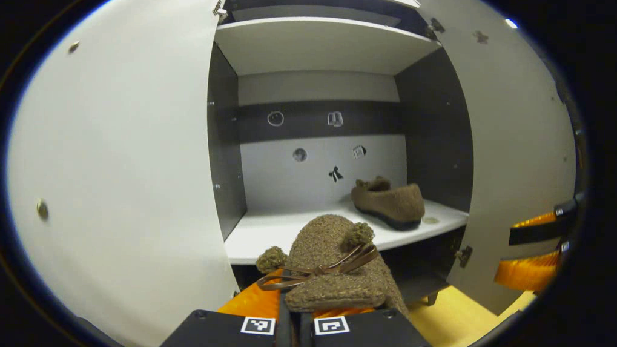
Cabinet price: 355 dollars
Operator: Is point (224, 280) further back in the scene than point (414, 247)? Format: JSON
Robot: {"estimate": false}
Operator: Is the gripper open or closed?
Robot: Closed on a brown shoe.
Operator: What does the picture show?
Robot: A gripper holds a fuzzy brown shoe with a bow in front of an open white and dark cabinet, where another brown shoe sits on a shelf.
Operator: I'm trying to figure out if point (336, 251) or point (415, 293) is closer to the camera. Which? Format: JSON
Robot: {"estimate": "point (336, 251)"}
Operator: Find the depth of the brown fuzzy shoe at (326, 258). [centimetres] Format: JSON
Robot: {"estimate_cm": 12.6}
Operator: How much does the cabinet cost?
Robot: The cabinet costs 355 dollars.
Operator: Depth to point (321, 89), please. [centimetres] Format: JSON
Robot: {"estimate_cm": 50.3}
